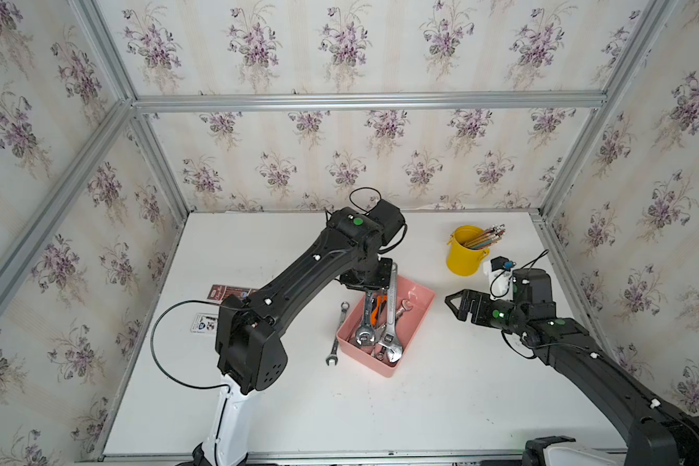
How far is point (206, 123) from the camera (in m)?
1.026
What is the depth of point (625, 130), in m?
0.940
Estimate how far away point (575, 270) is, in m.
1.144
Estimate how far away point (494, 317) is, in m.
0.750
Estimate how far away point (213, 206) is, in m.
1.244
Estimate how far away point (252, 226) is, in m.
1.259
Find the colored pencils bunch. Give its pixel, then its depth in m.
(488, 237), 0.963 m
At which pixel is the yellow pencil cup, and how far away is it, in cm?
(459, 258), 100.4 cm
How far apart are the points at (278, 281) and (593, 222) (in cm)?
94.8
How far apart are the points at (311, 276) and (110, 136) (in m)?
0.623
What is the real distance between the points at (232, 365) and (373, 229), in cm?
29.0
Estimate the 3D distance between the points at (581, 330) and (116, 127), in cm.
102.1
